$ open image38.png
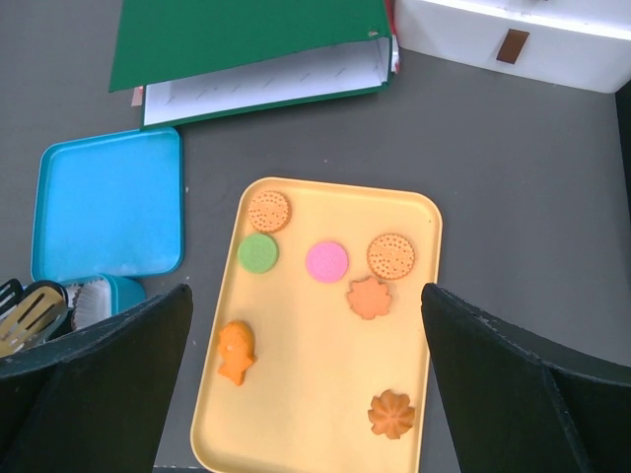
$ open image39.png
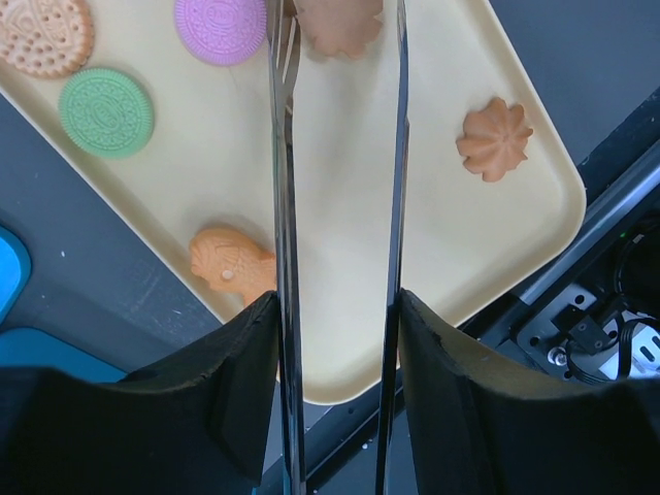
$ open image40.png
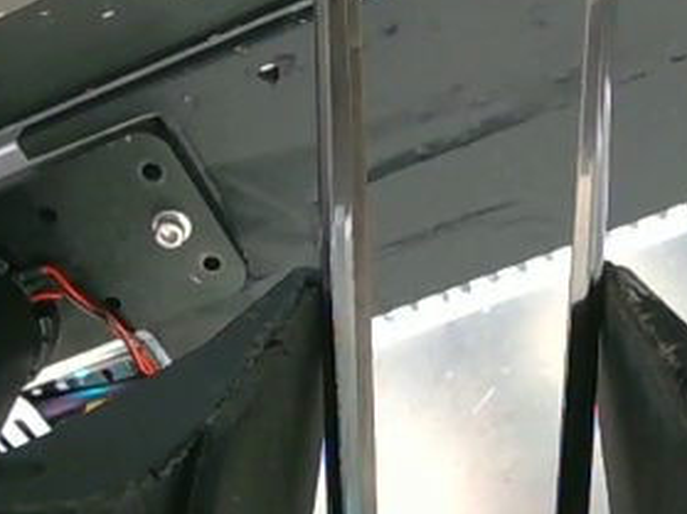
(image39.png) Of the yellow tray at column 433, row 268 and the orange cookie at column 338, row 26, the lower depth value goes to the orange cookie.
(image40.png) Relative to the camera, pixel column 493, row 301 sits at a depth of 14.1 inches.
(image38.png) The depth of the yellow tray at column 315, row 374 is 15.3 inches.
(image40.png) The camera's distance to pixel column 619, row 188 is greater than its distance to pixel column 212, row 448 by 9.6 inches.
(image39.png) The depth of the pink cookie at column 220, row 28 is 7.9 inches.
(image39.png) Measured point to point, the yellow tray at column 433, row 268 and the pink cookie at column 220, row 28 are 7.1 inches apart.
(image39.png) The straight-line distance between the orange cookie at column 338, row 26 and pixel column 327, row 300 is 6.1 inches.
